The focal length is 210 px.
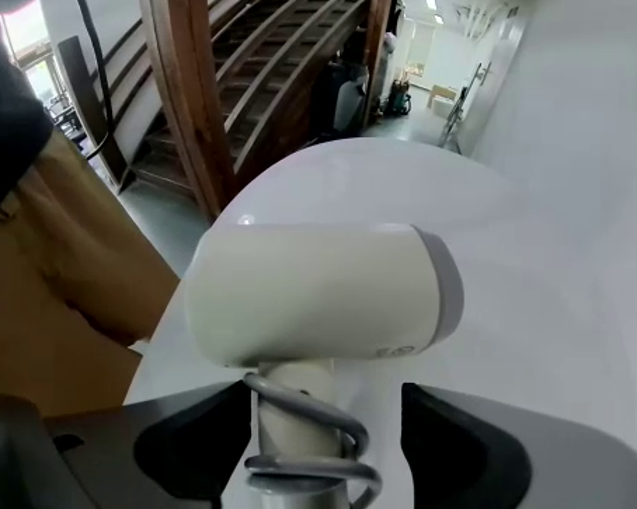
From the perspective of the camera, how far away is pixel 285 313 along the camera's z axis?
76 millimetres

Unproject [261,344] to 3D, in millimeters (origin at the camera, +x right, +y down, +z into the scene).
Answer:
(-22, 34, 76)

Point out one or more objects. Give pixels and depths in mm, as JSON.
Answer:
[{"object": "hair dryer", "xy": [309, 297], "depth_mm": 76}]

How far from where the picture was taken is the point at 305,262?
8.0 cm

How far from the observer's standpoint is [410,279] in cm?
7.8

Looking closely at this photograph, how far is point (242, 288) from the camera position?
0.077 m

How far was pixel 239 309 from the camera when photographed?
2.98 inches

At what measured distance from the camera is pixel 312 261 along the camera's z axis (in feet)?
0.263

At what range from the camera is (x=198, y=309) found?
77 millimetres

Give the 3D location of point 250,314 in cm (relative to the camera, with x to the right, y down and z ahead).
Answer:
(-2.6, 2.2, 7.6)

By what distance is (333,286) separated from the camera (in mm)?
77
